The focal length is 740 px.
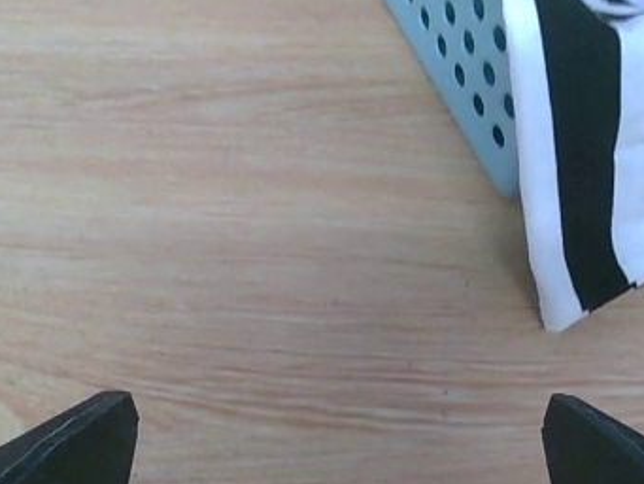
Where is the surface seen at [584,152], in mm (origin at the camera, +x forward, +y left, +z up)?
(210, -75, 25)

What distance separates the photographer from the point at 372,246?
25.6 centimetres

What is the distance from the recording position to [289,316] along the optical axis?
239 mm

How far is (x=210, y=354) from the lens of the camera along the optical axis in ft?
0.756

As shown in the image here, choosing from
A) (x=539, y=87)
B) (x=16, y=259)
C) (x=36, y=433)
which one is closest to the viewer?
(x=36, y=433)

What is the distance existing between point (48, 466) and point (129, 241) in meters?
0.151

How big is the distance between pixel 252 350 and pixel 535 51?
0.119 meters

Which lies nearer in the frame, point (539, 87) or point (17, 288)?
point (539, 87)

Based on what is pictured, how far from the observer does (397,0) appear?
0.997 ft

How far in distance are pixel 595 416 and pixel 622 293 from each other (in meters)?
0.128

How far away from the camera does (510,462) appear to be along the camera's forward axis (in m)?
0.218

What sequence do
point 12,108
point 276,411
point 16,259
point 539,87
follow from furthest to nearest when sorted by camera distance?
1. point 12,108
2. point 16,259
3. point 276,411
4. point 539,87

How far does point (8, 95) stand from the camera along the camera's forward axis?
0.913 ft

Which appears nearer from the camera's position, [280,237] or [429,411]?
[429,411]

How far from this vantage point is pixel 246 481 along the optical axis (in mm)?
210

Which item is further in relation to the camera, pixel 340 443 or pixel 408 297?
pixel 408 297

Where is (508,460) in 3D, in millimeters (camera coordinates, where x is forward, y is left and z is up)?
(218, -57, -67)

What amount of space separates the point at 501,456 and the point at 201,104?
0.542ft

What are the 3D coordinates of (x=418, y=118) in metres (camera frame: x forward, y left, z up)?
(0.288, -0.037, 0.046)

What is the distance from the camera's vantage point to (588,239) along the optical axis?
22.9 centimetres

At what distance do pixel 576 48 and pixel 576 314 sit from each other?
0.085m

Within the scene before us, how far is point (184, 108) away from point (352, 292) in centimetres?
9.6

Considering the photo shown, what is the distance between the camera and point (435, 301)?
0.808 ft
